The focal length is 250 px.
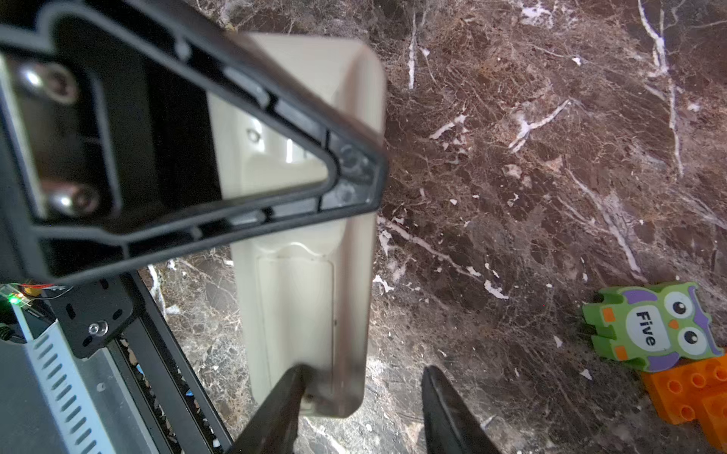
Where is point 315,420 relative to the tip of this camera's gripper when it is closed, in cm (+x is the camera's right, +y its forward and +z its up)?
(-3.7, 11.9, -9.5)

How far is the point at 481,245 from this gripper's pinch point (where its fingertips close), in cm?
17.3

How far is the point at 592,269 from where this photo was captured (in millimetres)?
209

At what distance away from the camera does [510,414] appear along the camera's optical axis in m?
0.198

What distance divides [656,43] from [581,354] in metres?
0.276

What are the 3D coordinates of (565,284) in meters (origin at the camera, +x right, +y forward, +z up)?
(0.169, 0.210, -0.038)

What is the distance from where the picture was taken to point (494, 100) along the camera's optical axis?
245 millimetres

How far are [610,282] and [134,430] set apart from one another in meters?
0.426

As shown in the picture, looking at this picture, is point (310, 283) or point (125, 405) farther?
point (125, 405)

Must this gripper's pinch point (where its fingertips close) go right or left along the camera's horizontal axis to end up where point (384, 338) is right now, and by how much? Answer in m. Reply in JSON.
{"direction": "right", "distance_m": 0.021}

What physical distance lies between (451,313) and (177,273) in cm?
26.1

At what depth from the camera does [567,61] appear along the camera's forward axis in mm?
243

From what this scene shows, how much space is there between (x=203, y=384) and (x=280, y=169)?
246 millimetres

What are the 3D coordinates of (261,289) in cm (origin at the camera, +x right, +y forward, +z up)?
(-3.2, 8.3, -1.7)

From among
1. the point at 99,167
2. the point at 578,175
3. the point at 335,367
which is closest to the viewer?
the point at 99,167

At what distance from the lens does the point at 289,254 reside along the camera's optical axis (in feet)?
0.256

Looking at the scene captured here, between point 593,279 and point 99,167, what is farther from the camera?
point 593,279

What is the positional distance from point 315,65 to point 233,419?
0.872ft

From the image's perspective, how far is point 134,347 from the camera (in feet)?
0.801

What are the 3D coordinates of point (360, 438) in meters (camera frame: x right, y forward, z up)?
(0.000, 0.207, -0.155)

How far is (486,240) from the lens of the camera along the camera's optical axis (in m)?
0.223

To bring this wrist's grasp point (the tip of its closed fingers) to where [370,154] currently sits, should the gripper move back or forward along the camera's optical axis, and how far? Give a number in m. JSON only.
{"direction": "back", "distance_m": 0.033}

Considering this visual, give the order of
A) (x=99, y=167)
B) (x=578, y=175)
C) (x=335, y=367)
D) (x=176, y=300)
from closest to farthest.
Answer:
(x=99, y=167)
(x=335, y=367)
(x=578, y=175)
(x=176, y=300)

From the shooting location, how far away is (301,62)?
0.201 feet

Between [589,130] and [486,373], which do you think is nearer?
[486,373]

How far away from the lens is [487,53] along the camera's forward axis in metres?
0.254

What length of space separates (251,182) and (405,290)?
0.585 feet
